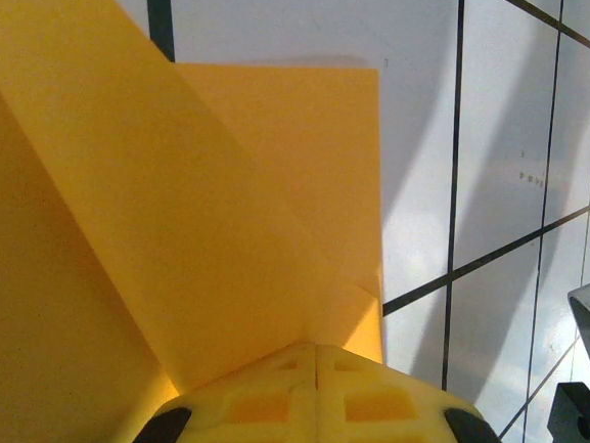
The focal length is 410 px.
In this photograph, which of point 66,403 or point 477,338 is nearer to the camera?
point 66,403

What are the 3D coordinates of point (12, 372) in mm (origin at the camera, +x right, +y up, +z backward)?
(-39, -21, -56)

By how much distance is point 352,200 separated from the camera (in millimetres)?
98

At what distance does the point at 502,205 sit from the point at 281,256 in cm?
12.4

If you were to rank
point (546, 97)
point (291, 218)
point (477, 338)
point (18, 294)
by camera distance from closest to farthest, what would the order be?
point (18, 294) < point (291, 218) < point (477, 338) < point (546, 97)

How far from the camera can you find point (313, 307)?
0.090 metres

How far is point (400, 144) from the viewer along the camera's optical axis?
11.1 centimetres

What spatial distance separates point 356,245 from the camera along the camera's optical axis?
0.101 meters

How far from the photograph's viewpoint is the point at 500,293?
177 millimetres

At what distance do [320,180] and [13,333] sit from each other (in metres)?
0.061

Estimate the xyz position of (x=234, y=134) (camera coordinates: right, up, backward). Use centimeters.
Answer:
(-1.1, 1.6, -7.3)

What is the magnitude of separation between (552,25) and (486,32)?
0.072 meters

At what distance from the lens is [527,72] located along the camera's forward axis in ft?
0.548

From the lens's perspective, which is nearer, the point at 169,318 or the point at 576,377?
the point at 169,318

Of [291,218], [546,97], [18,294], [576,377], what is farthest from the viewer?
[576,377]

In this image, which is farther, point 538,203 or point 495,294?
point 538,203

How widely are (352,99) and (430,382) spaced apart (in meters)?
0.104

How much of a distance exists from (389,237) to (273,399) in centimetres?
5.9

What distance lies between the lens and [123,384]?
0.066m

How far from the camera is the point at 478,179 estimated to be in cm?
14.7

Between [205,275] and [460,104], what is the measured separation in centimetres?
10.5

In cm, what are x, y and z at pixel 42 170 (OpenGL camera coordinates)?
(-3.4, 0.7, -5.4)

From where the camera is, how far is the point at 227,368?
76 millimetres
